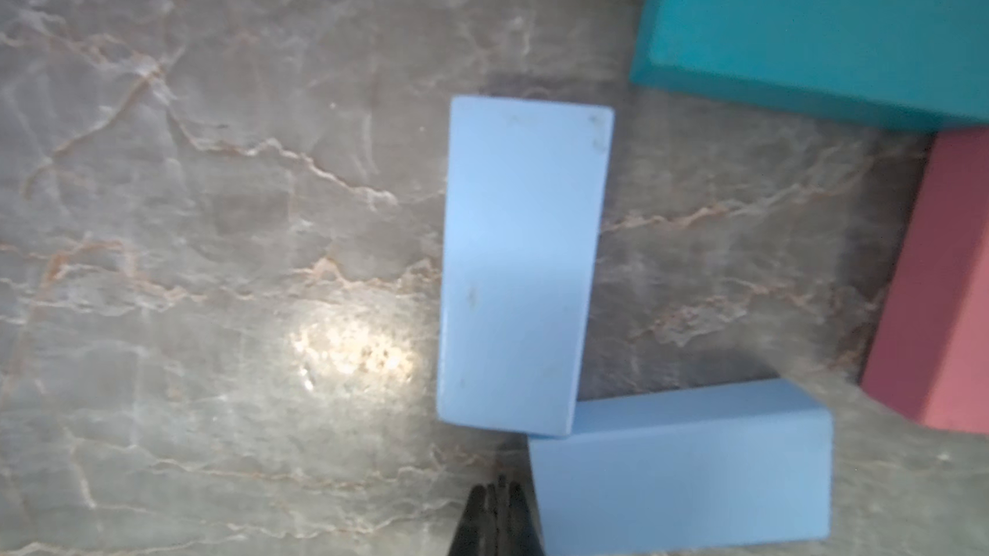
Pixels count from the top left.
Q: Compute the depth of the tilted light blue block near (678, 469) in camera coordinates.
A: about 3.2 in
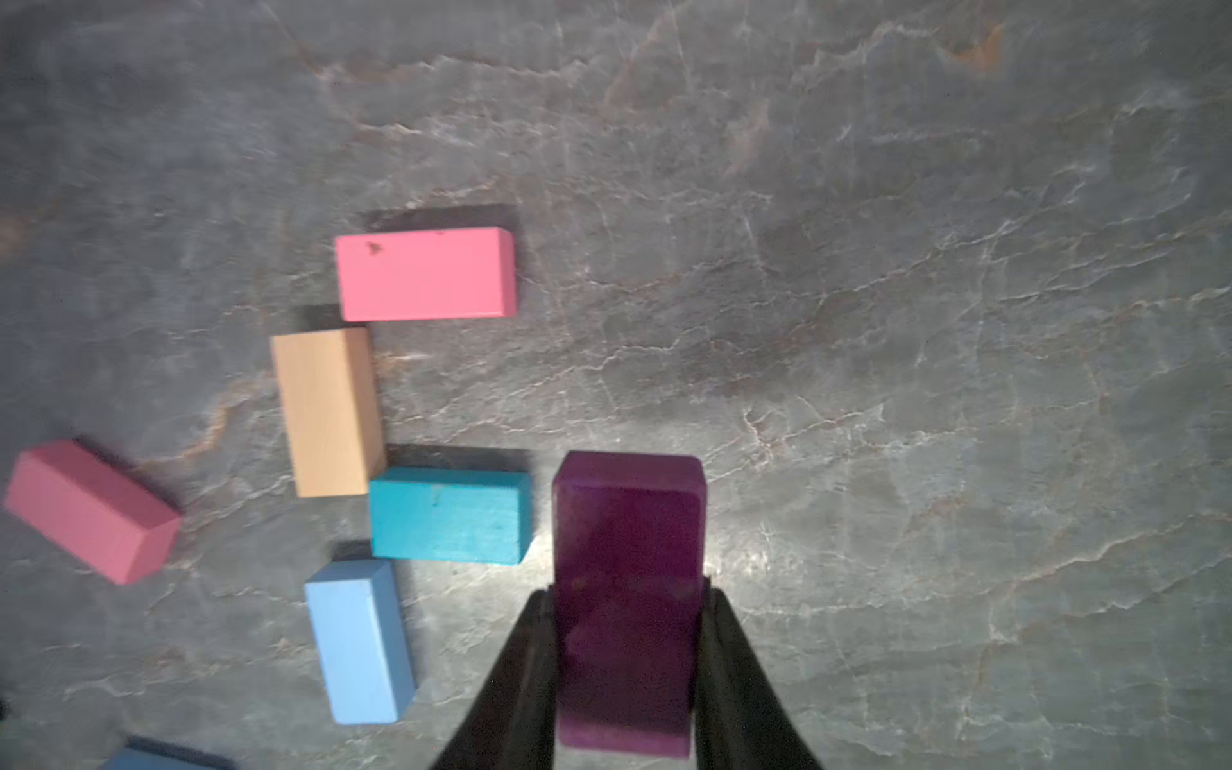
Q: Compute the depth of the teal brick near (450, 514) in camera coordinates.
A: about 6.5 in
